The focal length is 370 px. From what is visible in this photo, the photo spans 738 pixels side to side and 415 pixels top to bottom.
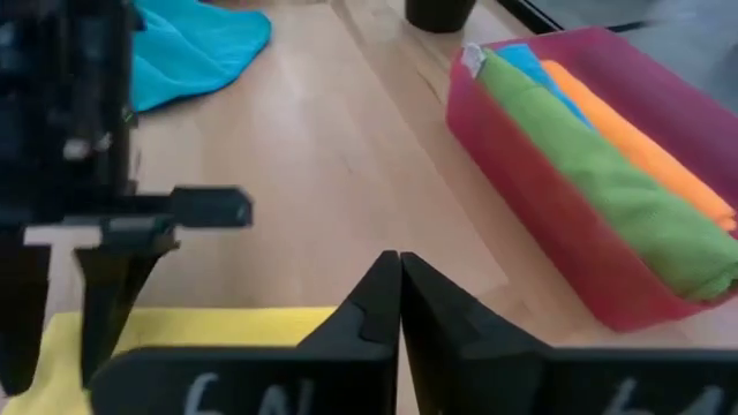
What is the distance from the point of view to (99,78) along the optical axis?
155mm

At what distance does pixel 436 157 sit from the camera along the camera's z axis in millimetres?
337

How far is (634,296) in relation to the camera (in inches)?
9.10

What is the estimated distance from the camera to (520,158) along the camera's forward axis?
28.2 centimetres

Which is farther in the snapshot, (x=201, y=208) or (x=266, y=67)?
(x=266, y=67)

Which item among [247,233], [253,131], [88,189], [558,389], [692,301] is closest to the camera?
[558,389]

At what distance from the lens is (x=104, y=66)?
0.517 feet

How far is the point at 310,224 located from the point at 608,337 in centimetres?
22.1

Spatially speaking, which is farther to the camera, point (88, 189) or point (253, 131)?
point (253, 131)

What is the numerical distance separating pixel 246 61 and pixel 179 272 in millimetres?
243

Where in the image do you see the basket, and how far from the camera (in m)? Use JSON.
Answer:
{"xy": [554, 231], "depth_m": 0.274}

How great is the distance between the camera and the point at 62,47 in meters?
0.148

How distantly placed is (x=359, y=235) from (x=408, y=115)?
0.148 m

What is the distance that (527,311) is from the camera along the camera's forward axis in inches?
10.04

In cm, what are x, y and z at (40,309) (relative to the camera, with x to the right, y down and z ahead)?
(-15.9, 4.9, 17.8)

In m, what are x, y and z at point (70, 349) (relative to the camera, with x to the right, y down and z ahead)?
(-0.176, 0.083, 0.218)

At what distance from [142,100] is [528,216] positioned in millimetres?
348

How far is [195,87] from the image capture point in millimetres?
351
